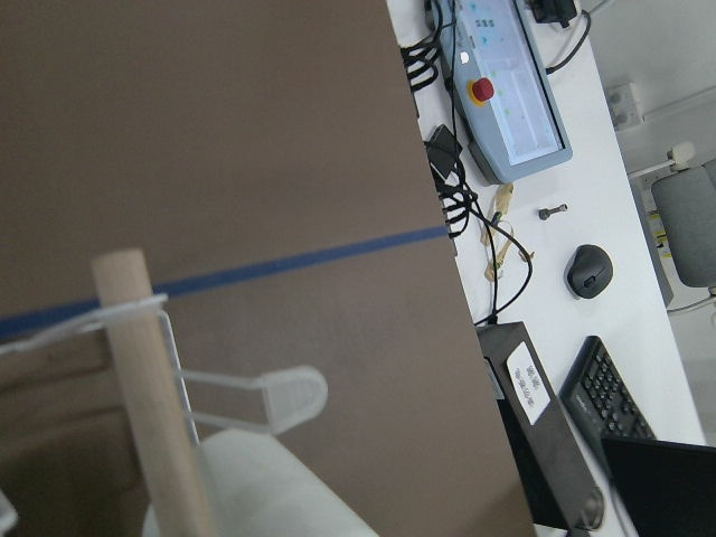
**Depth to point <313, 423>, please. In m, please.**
approximately 0.369 meters

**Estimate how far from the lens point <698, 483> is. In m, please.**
approximately 0.471 meters

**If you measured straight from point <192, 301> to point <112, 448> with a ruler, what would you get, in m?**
approximately 0.095 meters

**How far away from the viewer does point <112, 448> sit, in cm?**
approximately 28.7 centimeters

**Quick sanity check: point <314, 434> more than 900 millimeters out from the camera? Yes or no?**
no

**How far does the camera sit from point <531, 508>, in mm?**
approximately 601 millimeters

